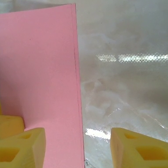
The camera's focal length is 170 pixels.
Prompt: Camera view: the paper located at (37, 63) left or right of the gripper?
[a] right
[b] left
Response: [b]

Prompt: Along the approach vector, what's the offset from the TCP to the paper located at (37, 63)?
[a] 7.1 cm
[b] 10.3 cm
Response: [a]

